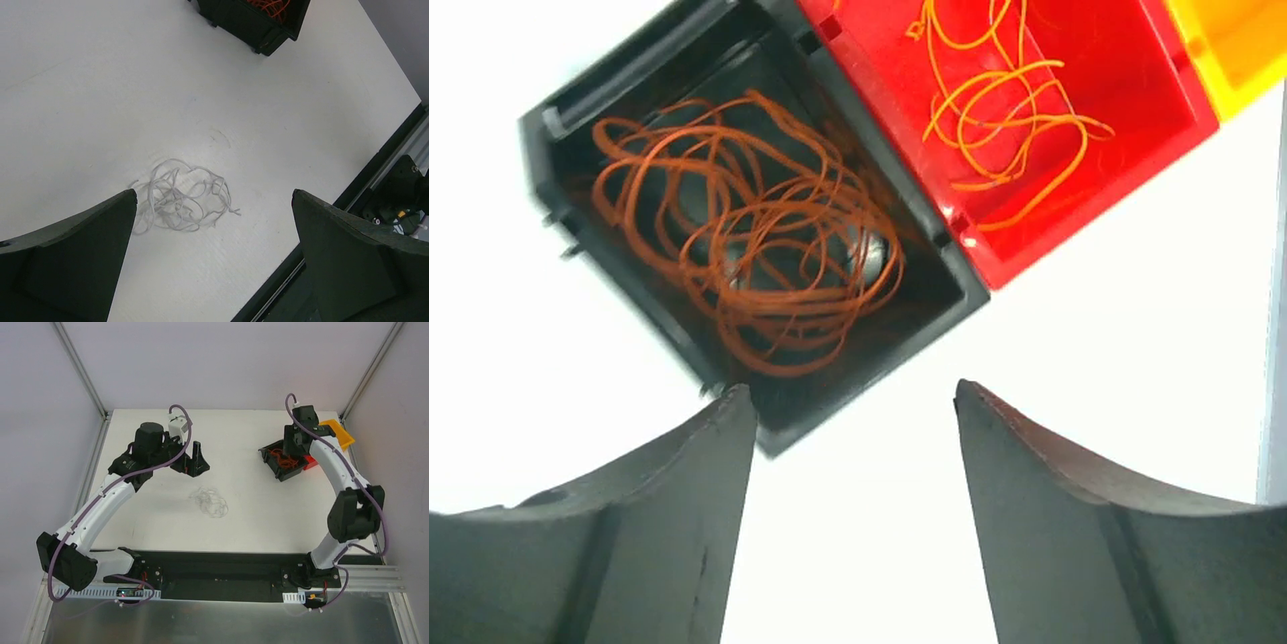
**For the next grasp on the red bin seen at (1133,80), shift left or shift right?**
The lateral correction needed for the red bin seen at (1133,80) is to the right.

**For this frame, decide whether the end effector is aligned with the black bin seen at (831,386) to within 2.8 centimetres. True or false?**
false

